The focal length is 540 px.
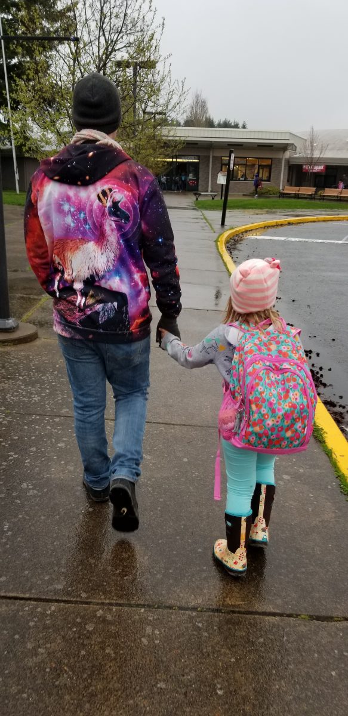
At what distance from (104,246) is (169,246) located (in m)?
0.30

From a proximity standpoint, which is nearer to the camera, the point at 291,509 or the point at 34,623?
the point at 34,623

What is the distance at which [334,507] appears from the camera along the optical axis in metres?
2.98

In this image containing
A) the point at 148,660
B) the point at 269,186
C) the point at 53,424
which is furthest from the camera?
the point at 269,186

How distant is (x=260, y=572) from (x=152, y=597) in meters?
0.53

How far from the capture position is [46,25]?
16.5m

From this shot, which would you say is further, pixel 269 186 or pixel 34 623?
pixel 269 186

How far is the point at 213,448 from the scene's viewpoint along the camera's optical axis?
353cm

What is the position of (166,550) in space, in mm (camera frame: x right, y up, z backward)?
(-34, -917, -2576)

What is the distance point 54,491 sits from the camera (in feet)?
9.71

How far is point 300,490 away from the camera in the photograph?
314cm

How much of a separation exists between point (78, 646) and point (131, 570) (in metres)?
0.46

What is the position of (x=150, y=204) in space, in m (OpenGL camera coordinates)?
(-0.10, 0.67, -2.36)

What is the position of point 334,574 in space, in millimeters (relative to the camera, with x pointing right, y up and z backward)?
(731, -985, -2463)

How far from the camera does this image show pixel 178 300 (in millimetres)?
2582

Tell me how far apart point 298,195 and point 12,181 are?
20053 millimetres

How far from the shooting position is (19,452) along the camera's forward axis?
331cm

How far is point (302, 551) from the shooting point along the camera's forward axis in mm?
2625

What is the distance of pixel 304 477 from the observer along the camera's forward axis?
130 inches

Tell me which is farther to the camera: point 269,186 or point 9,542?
point 269,186

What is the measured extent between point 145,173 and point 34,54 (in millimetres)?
12010

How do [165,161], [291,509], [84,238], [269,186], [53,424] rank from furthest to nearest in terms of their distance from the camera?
1. [269,186]
2. [165,161]
3. [53,424]
4. [291,509]
5. [84,238]

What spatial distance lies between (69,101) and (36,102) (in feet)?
3.50
